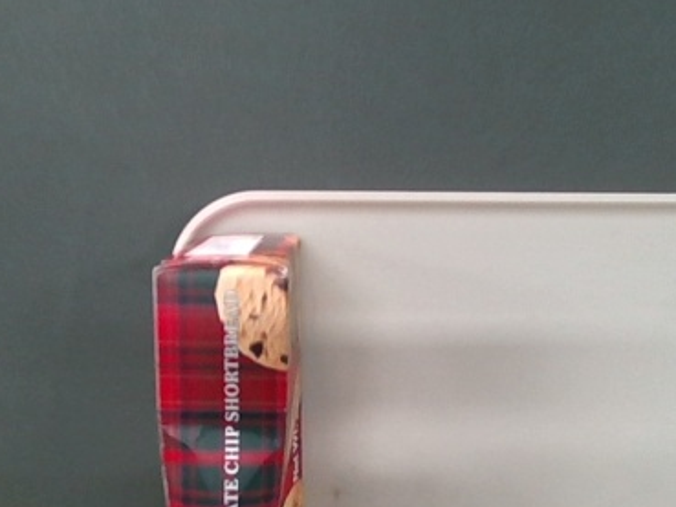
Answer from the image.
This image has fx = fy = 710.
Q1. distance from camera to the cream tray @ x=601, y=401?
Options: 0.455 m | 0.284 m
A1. 0.284 m

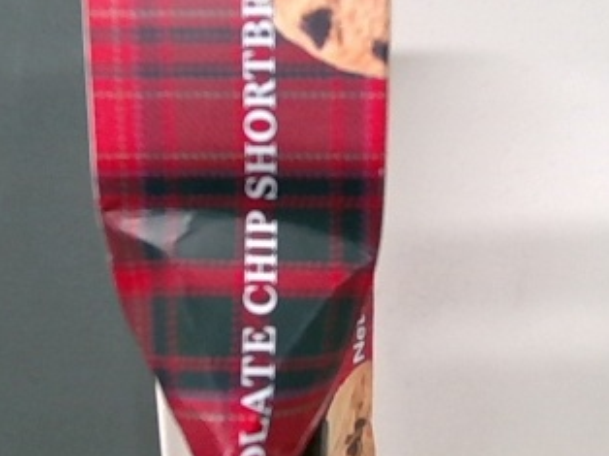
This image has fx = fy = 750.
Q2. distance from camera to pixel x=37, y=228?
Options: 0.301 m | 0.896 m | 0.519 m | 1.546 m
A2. 0.301 m

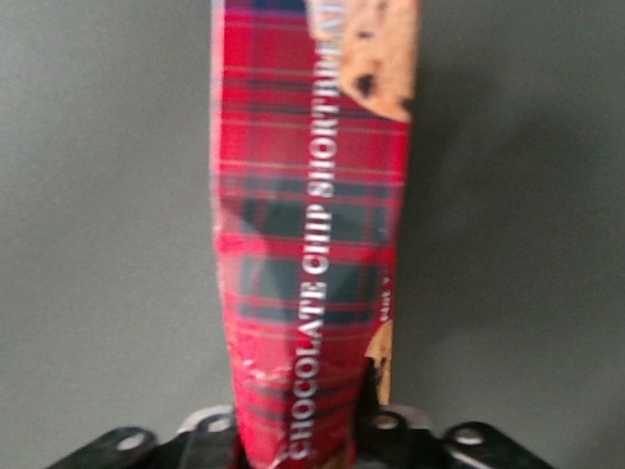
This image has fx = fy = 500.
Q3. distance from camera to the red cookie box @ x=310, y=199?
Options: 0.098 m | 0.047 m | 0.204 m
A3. 0.098 m

